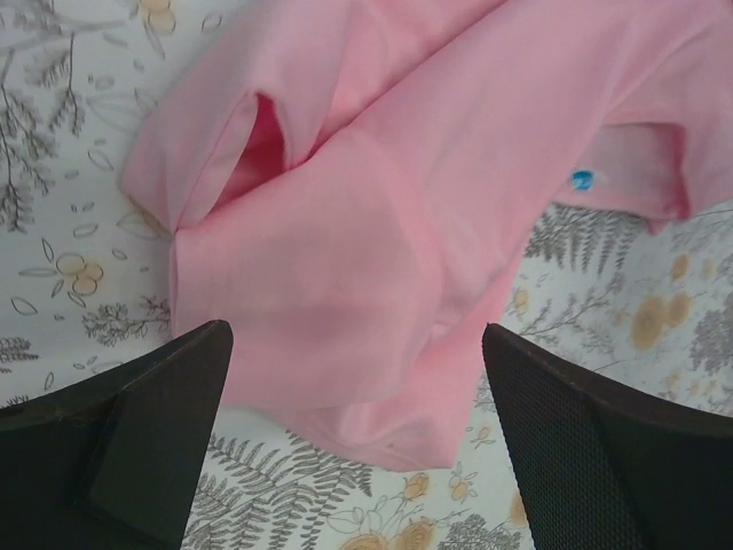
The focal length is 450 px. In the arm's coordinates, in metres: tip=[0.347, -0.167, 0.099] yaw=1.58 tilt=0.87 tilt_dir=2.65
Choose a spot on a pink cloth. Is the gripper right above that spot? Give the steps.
Pink cloth: pixel (352, 166)
Going straight down, the gripper lands at: (307, 311)
Error right in the picture ≈ 0.015 m
Error up in the picture ≈ 0.057 m
Picture right, in the arm's axes = (cos(yaw), sin(yaw)) = (cos(1.58), sin(1.58)) = (-0.009, 1.000)
Picture up, in the arm's axes = (-sin(yaw), cos(yaw)) = (-1.000, -0.009)
Move = error right · picture right + error up · picture up = 0.015 · (-0.009, 1.000) + 0.057 · (-1.000, -0.009) = (-0.057, 0.014) m
Goal = tip + move = (0.347, -0.167) + (-0.057, 0.014) = (0.290, -0.153) m
Distance to move = √((-0.057)² + 0.014²) = 0.059 m
Lined up (within 0.02 m)? 0.059 ≥ 0.02, so no
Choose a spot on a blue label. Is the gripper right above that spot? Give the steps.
Blue label: pixel (584, 178)
Going straight down, the gripper lands at: (307, 311)
Error right in the picture ≈ 0.204 m
Error up in the picture ≈ 0.063 m
Picture right, in the arm's axes = (cos(yaw), sin(yaw)) = (cos(1.58), sin(1.58)) = (-0.009, 1.000)
Picture up, in the arm's axes = (-sin(yaw), cos(yaw)) = (-1.000, -0.009)
Move = error right · picture right + error up · picture up = 0.204 · (-0.009, 1.000) + 0.063 · (-1.000, -0.009) = (-0.065, 0.203) m
Goal = tip + move = (0.347, -0.167) + (-0.065, 0.203) = (0.282, 0.036) m
Distance to move = √((-0.065)² + 0.203²) = 0.213 m
Lined up (within 0.02 m)? 0.213 ≥ 0.02, so no
